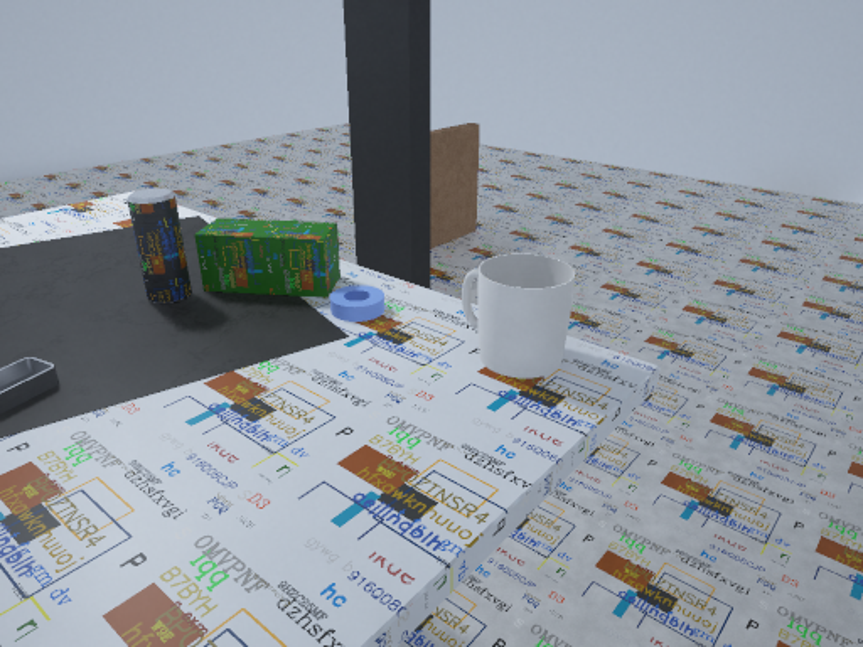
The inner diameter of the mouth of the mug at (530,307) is 9.2 cm.
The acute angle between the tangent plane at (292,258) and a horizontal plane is 90 degrees.
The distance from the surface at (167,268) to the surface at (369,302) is 24.9 cm.
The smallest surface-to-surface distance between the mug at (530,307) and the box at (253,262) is 19.8 cm.
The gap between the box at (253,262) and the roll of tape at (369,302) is 2.2 cm.
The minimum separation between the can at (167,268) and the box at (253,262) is 1.5 cm.
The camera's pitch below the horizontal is 26 degrees.
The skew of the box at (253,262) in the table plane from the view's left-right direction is 7 degrees.
